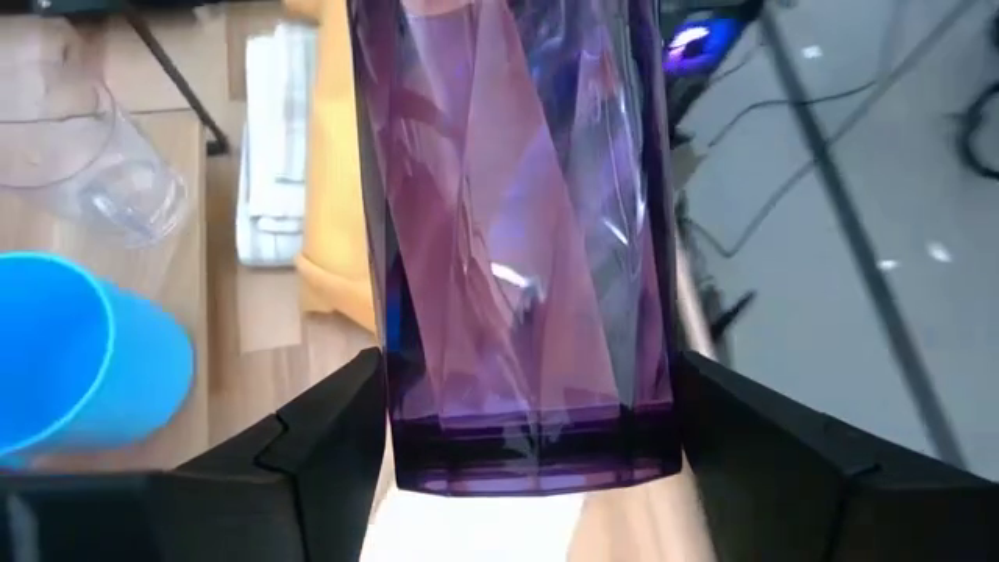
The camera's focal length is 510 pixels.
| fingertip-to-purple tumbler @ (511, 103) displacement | Left: 7 millimetres, up: 54 millimetres, back: 4 millimetres |
